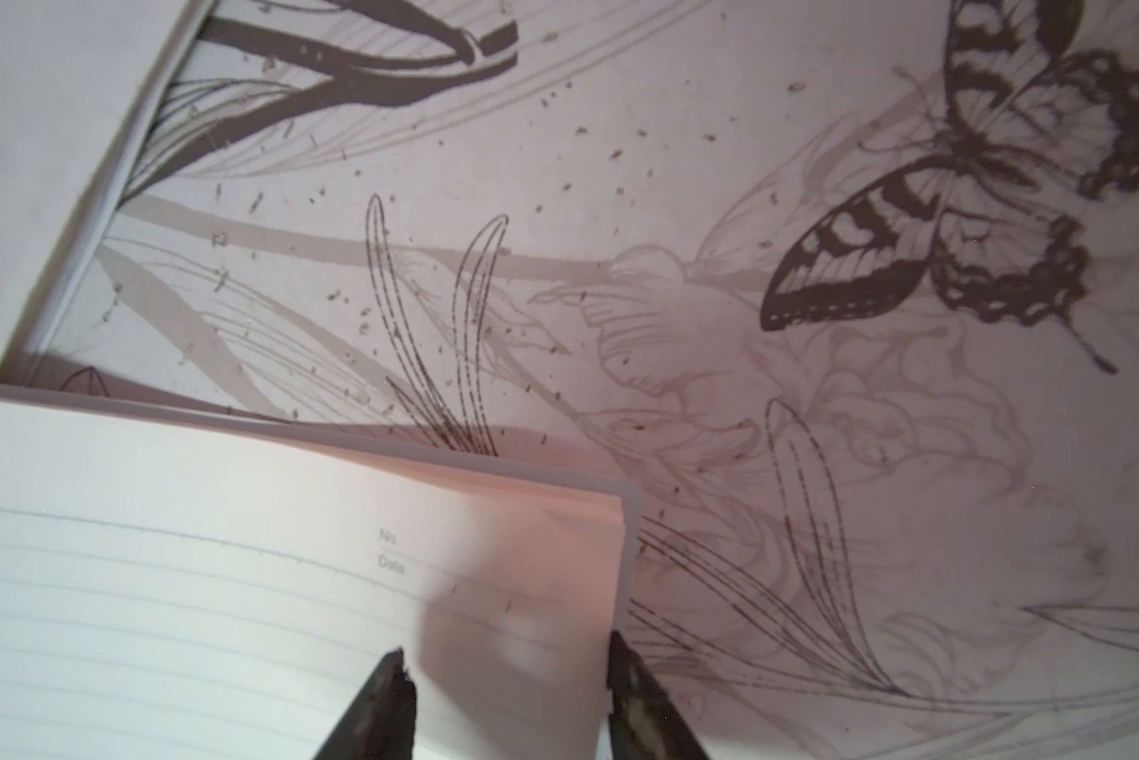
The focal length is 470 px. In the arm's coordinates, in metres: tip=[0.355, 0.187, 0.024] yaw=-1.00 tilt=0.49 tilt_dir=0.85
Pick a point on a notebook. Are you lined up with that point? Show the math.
Notebook: at (138, 584)
Going straight down, the gripper lands at: (518, 643)
Gap right in the image: about -0.092 m
Gap up in the image: about 0.010 m
Image right, in the arm's axes = (cos(yaw), sin(yaw)) = (cos(-1.00), sin(-1.00)) = (0.540, -0.841)
Image up, in the arm's axes = (-sin(yaw), cos(yaw)) = (0.841, 0.540)
Move = gap right * image right + gap up * image up = -0.092 * (0.540, -0.841) + 0.010 * (0.841, 0.540) = (-0.041, 0.083) m
New position = tip + move = (0.355, 0.187) + (-0.041, 0.083) = (0.314, 0.270) m
Length of the move = sqrt((-0.041)^2 + 0.083^2) = 0.093 m
Lined up (within 0.02 m)? 0.093 >= 0.02, so no
